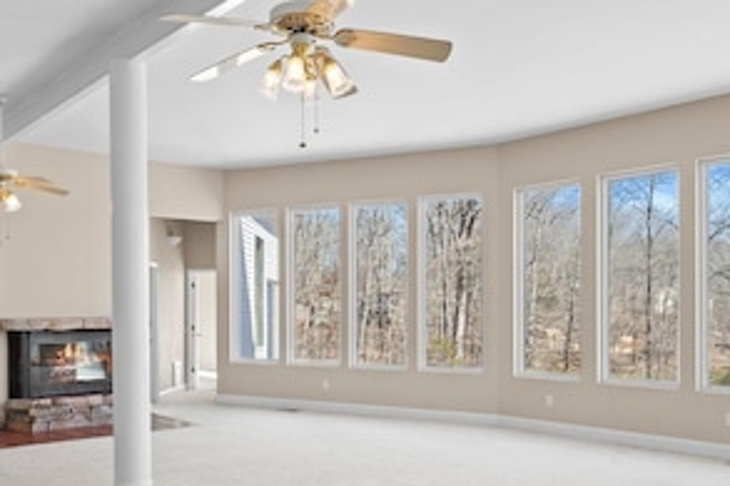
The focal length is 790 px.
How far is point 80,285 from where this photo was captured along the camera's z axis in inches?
348

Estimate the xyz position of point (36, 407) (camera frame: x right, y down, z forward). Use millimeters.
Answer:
(-3449, 1723, 7911)

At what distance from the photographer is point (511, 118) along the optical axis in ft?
25.4

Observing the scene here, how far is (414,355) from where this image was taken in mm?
9169

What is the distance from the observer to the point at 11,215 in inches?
330

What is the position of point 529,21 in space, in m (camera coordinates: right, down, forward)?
(0.99, -1.36, 5.10)

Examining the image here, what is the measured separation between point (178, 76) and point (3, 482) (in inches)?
129

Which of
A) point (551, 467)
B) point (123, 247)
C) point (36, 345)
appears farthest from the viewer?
point (36, 345)

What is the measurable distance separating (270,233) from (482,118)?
3907 millimetres

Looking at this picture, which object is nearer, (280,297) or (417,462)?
(417,462)

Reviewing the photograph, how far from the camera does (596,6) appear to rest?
4.89 m

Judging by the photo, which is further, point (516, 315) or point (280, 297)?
point (280, 297)

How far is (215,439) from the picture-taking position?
24.1ft

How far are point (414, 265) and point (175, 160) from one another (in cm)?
322

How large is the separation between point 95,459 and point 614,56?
16.7 ft

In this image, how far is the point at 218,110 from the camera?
23.5 feet

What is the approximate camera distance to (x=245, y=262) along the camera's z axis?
1054 cm

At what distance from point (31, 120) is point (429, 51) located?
4.53m

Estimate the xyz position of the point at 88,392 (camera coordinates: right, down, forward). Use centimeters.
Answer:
(-310, 168, 852)

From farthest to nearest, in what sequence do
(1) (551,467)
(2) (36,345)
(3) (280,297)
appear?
(3) (280,297), (2) (36,345), (1) (551,467)

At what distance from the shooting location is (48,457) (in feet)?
21.1

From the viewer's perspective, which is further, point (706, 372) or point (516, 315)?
point (516, 315)

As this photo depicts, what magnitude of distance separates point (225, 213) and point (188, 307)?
2.26 m
